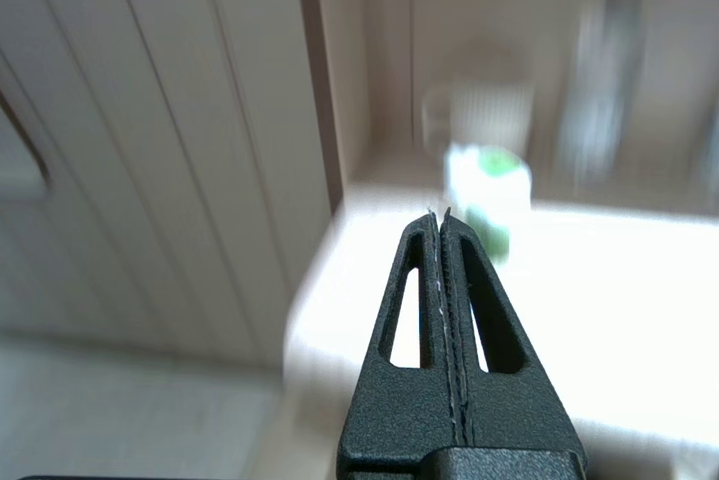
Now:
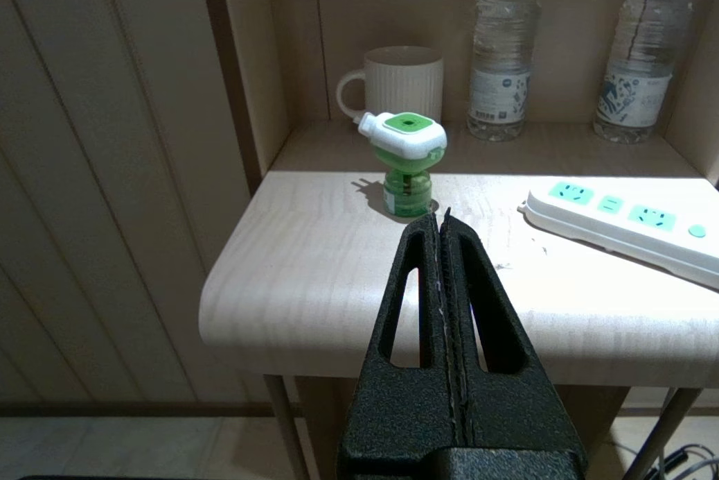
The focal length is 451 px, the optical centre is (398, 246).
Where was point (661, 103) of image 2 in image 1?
out of view
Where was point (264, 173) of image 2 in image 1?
[346, 184]
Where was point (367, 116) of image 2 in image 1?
[453, 150]
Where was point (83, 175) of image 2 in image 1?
[180, 161]
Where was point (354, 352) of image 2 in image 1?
hidden
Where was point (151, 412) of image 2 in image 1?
[226, 366]
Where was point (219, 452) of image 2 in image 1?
[283, 411]
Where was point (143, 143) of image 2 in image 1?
[235, 138]
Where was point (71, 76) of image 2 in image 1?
[175, 75]
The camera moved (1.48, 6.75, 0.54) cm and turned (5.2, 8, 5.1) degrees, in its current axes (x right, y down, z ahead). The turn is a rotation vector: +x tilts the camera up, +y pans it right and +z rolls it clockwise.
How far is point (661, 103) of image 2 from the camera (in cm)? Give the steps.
In image 1: out of view, so can't triangulate
Depth by eye ≈ 50.5 cm
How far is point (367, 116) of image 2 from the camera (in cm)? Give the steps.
In image 1: (453, 150)
Lens distortion: small
Corrected for the turn = (453, 150) rotated by (-5.2, -8, -5.1) degrees = (383, 191)
Shift in y = 191 − 116 = 75 px
Pixels from centre = 191 − 246 = -55 px
Depth = (focal length × move down − pixels from centre × move ahead) ÷ shift = (451 × 6.75 − (-55) × 0.54) ÷ 75 = (3044.25 − (-29.7)) ÷ 75 = 3073.95 ÷ 75 = 41.0 cm
